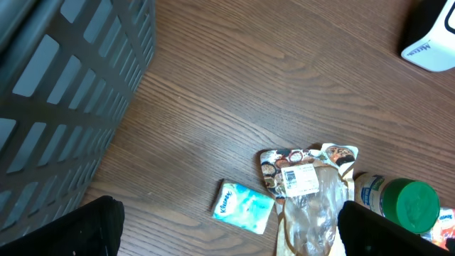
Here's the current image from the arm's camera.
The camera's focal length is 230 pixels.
### The grey basket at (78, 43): how do the jaws need to move on all three axes to get there?
(A) right by 0.08 m, up by 0.06 m and forward by 0.06 m (B) right by 0.08 m, down by 0.06 m and forward by 0.06 m (C) left by 0.08 m, down by 0.06 m and forward by 0.06 m (D) left by 0.08 m, up by 0.06 m and forward by 0.06 m
D

### Need the left-right offset of the glossy teal tissue pack wrt the fingertips. No need to be exact.
right by 0.02 m

### Which way should I jog the tool to line it up with the green-lidded jar, left or right?
(A) right (B) left
A

### Measured only along the gripper's pointing direction, how far away from the fingertips is the green-lidded jar?
(A) 0.42 m (B) 0.71 m (C) 0.25 m (D) 0.15 m
D

